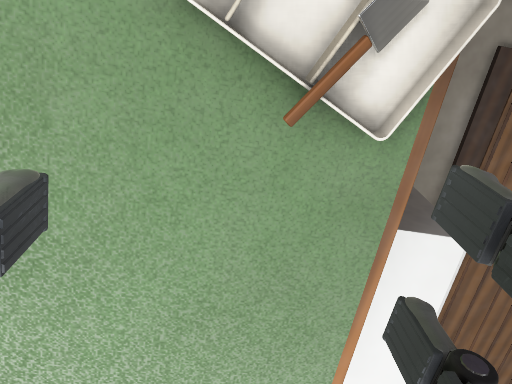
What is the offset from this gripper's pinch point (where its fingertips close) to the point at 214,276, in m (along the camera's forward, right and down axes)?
(0.314, -0.040, 0.079)

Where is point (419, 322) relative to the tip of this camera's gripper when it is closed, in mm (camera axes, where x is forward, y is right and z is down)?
(1, 62, 32)

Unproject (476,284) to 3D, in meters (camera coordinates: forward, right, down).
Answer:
(1.388, 0.727, 0.305)

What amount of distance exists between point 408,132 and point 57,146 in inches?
13.14

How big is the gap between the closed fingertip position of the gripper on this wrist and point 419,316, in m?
0.070

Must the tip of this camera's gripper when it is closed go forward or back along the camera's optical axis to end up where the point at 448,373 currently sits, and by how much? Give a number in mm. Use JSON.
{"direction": "back", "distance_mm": 20}

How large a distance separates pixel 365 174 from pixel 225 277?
18.6 centimetres

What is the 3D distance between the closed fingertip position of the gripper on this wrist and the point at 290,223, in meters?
0.297

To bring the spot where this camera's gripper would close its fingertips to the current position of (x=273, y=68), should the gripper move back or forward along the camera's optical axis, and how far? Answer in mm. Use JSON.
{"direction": "forward", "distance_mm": 230}

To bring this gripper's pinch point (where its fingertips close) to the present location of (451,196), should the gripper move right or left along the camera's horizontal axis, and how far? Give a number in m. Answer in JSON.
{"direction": "right", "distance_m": 0.069}

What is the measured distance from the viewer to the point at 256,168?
1.356 feet

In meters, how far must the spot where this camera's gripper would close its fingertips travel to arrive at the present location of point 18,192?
0.069

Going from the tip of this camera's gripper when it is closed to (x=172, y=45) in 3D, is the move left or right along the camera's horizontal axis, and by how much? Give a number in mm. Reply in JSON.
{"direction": "left", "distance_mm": 67}

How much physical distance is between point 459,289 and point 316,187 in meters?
1.191

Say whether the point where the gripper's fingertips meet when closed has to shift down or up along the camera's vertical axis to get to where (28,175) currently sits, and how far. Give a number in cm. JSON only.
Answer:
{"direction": "up", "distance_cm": 1.8}

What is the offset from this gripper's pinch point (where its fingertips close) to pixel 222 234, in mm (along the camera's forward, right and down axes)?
(294, -30, 31)

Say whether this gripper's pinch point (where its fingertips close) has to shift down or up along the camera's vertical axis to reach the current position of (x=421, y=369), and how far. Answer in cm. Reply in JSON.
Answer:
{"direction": "down", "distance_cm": 4.5}

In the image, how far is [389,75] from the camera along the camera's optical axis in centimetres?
38.2

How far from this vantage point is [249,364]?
1.682ft

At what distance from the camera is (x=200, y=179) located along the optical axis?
0.415 m
